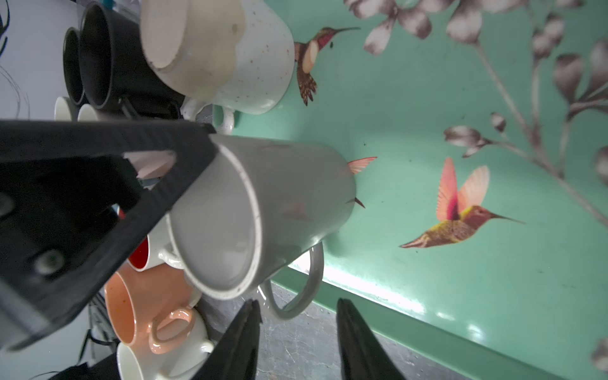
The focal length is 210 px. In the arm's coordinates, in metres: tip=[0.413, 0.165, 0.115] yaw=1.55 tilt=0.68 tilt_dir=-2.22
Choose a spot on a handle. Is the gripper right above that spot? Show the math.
Handle: pixel (298, 304)
Where the gripper would land: (361, 242)
Error right in the image ~ -0.024 m
Error up in the image ~ -0.028 m
Image right, in the arm's axes = (cos(yaw), sin(yaw)) = (cos(1.55), sin(1.55)) = (0.021, 1.000)
Image up, in the arm's axes = (-sin(yaw), cos(yaw)) = (-1.000, 0.021)
Move = error right * image right + error up * image up = -0.024 * (0.021, 1.000) + (-0.028) * (-1.000, 0.021) = (0.027, -0.025) m
Goal = tip + move = (0.413, 0.165) + (0.027, -0.025) = (0.440, 0.140) m
Distance to move = sqrt(0.027**2 + (-0.025)**2) = 0.037 m
Lined up (within 0.02 m)? 0.037 >= 0.02, so no
